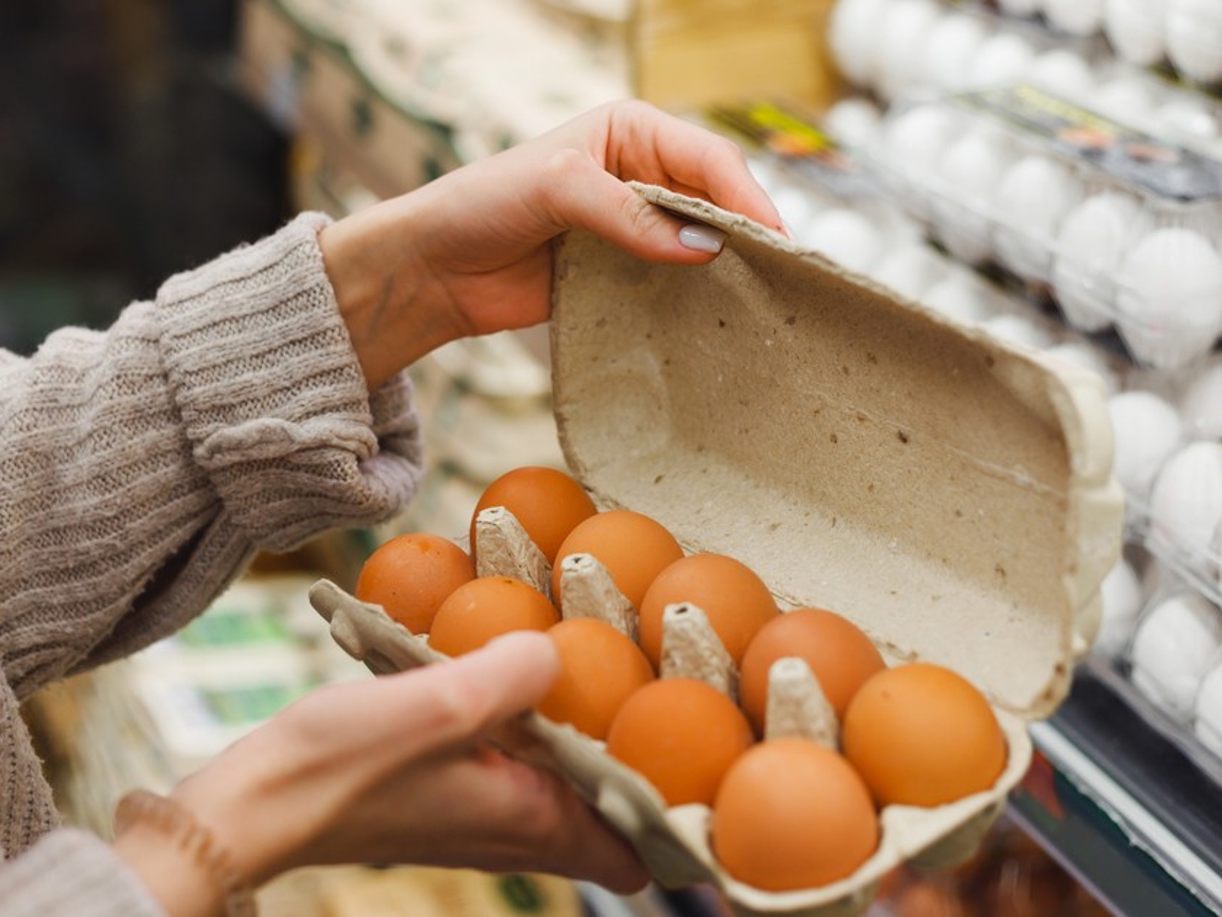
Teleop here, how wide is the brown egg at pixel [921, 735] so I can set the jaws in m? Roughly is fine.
0.04

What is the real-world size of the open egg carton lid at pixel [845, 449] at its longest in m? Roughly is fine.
0.20

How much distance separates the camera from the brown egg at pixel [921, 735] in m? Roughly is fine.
0.67

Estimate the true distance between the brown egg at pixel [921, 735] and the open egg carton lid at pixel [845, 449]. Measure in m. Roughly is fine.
0.12

